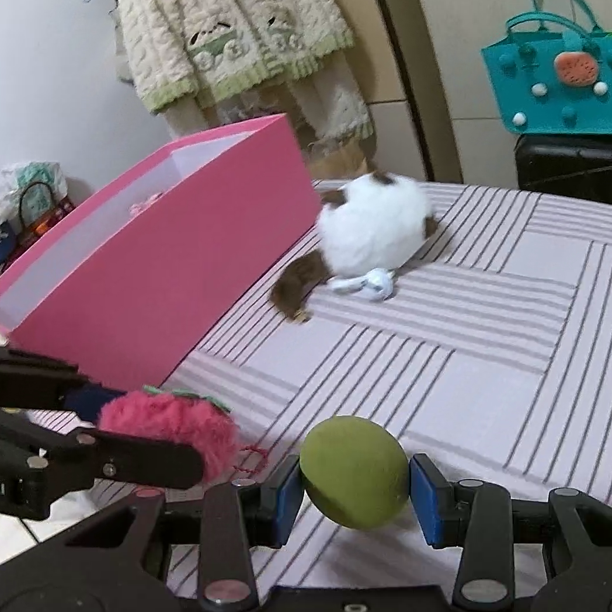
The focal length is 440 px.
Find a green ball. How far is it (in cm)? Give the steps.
Pixel: (355, 468)
Edges: (354, 416), (354, 528)
Apparent span = 528 - 416 = 112 px
Physical span ≈ 3.6 cm
Depth = focal length × physical span / apparent span = 440 × 3.6 / 112 = 14.1 cm
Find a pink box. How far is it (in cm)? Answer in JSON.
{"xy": [115, 294], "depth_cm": 24.9}
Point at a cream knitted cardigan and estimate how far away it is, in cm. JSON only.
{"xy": [207, 30], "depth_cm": 70.6}
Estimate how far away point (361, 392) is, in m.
0.240
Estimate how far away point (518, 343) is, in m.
0.231
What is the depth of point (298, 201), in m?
0.368
